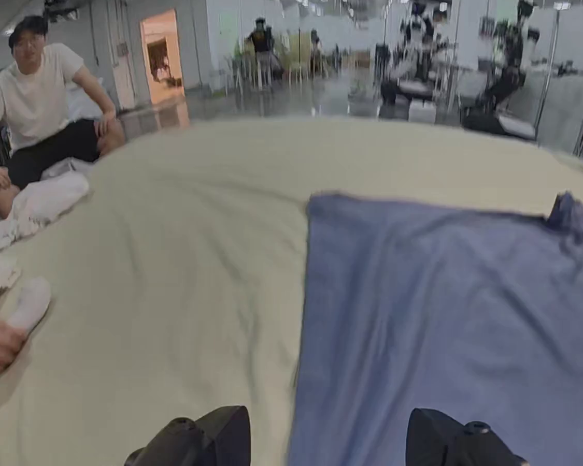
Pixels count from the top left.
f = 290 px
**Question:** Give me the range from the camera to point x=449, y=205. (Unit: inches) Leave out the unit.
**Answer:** 17.1

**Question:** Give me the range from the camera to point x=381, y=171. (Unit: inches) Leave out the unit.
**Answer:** 21.4

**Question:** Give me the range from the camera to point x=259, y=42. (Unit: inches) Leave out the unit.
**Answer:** 209.1

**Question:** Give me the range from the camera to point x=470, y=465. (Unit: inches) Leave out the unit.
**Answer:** 1.9

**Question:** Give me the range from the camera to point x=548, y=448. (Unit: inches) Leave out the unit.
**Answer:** 5.0

